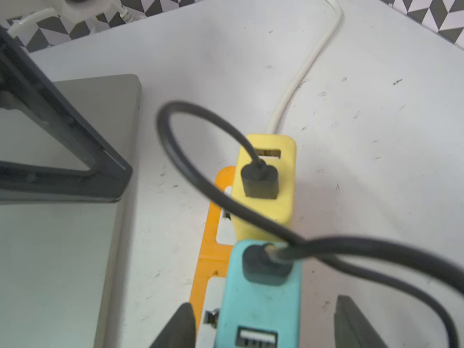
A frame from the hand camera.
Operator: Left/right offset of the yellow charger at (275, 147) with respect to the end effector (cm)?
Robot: Right by 0.8 centimetres.
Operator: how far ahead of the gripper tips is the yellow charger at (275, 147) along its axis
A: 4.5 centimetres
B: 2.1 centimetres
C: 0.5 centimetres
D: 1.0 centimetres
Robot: A
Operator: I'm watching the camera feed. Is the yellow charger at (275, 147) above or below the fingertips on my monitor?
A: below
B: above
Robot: B
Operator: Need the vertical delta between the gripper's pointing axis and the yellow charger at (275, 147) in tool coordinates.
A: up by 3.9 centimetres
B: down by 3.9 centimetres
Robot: A
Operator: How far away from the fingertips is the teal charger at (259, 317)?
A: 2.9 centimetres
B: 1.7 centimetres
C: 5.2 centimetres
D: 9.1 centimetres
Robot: B
